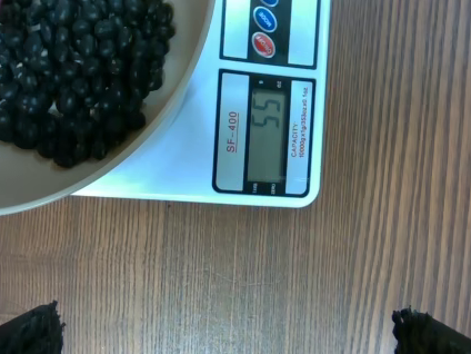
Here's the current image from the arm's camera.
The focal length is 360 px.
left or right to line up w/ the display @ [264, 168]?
right
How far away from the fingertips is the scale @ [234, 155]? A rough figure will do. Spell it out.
twelve centimetres
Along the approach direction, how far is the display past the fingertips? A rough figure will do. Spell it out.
twelve centimetres
